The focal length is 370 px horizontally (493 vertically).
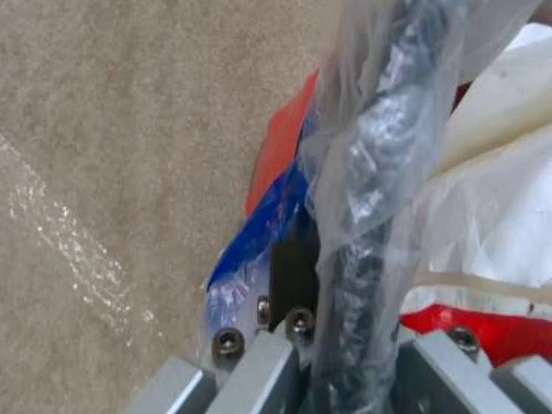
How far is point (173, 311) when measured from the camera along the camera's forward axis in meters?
0.407

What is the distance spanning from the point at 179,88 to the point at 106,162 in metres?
0.106

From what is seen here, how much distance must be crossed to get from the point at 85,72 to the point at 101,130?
52 mm

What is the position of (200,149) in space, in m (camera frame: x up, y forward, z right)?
(0.051, 0.438, -0.089)

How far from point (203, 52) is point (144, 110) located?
9.0 cm

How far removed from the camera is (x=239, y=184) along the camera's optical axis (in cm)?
44.6

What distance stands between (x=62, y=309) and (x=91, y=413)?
8.6 centimetres

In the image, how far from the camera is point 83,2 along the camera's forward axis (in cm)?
42.0

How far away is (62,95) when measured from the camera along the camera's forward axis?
0.402 meters

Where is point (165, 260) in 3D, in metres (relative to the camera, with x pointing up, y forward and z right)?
(-0.045, 0.411, -0.125)

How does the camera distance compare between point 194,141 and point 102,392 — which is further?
point 194,141

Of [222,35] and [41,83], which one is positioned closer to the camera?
[41,83]

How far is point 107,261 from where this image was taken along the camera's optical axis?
0.394m

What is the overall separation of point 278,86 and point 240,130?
0.070 m

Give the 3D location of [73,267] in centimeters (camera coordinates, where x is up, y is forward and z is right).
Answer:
(-4.8, 38.3, -21.3)

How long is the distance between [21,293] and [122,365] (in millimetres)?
113

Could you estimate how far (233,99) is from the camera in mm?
457

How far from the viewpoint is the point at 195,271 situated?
418 mm

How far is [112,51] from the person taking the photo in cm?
42.2

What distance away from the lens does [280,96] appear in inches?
18.71
